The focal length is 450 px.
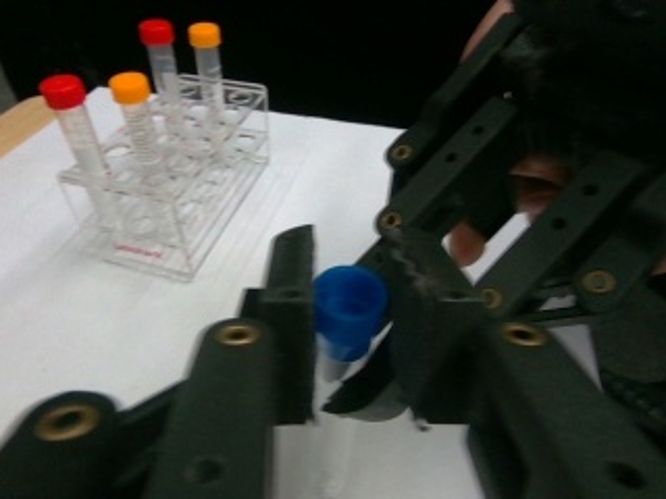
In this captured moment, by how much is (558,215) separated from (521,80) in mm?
43

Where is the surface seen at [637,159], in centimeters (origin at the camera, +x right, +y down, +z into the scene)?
(7.1, -2.1, 10.8)

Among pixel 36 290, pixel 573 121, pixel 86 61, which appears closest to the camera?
pixel 573 121

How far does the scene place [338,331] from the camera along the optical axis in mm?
91

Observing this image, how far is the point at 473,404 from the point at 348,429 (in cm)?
17.8

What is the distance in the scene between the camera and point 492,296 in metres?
0.11

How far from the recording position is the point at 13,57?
3.780ft

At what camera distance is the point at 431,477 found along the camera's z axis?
0.22 m

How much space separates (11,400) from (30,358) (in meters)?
0.03

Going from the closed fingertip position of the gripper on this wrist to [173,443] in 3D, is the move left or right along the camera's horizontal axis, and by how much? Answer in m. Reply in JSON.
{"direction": "left", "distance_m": 0.022}

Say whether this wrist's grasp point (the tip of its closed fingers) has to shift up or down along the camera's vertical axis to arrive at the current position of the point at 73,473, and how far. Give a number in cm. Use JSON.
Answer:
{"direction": "down", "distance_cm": 1.9}

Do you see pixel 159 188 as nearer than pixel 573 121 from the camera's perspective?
No

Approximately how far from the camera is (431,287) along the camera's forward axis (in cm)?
7.5

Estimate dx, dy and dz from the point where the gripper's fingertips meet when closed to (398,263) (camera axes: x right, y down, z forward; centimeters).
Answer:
(0.8, -0.4, -2.5)

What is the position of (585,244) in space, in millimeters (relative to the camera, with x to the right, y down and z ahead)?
(57, -1, 104)

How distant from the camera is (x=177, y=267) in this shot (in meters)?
0.31

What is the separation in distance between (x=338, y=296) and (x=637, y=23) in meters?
0.09

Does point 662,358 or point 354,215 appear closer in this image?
point 354,215

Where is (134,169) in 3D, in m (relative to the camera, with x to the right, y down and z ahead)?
(-0.127, -0.051, 0.280)

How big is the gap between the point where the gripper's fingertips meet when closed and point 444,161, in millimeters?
46

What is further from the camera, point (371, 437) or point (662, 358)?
point (662, 358)

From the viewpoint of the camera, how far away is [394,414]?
4.78 inches

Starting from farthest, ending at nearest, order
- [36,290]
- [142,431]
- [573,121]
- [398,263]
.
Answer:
[36,290], [573,121], [398,263], [142,431]

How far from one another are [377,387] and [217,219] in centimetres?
26.6

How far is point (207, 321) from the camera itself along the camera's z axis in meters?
0.28

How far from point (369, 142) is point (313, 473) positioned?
31.3 centimetres

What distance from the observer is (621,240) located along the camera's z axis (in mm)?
101
